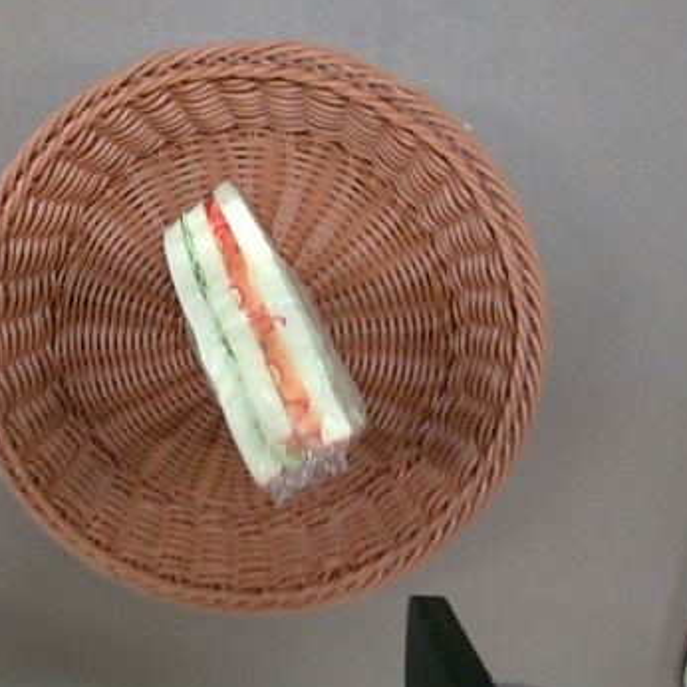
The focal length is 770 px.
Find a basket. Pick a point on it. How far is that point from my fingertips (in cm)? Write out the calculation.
Where the fingertips would meet: at (186, 606), depth ~ 16.3 cm
Basket: at (386, 205), depth ~ 40.3 cm
Forward = object depth - fingertip depth = 40.3 - 16.3 = 24.0 cm
Right of the fingertips ~ 8.7 cm
Down from the fingertips ~ -13.3 cm
Distance = sqrt(forward**2 + right**2 + down**2) = sqrt(24.0**2 + 8.7**2 + (-13.3)**2) = 28.8 cm
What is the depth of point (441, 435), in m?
0.42
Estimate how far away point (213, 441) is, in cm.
43.9
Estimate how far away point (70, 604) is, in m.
0.49
